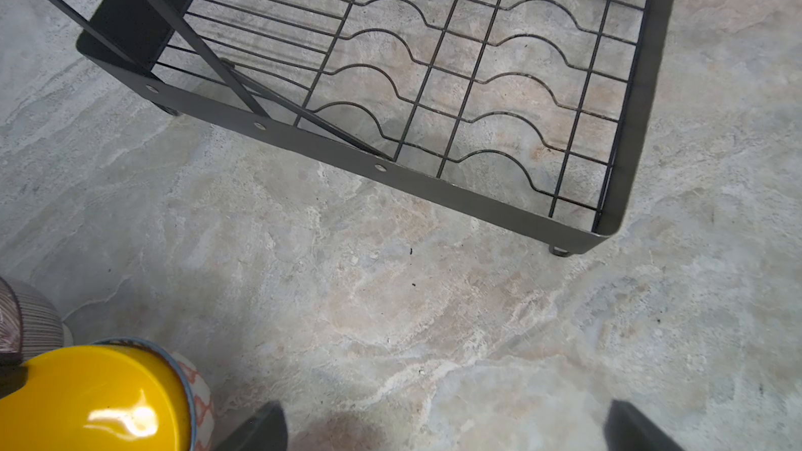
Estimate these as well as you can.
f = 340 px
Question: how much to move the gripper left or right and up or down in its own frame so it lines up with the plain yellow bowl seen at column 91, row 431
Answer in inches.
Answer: Go 8.2in to the left and 4.1in down.

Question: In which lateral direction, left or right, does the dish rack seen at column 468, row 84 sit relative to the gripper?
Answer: Right, no doubt.

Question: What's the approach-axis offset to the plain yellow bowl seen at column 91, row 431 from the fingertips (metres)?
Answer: The plain yellow bowl seen at column 91, row 431 is 0.068m ahead.

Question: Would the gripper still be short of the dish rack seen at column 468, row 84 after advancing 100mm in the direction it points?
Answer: yes

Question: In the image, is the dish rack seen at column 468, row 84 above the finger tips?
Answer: Yes.

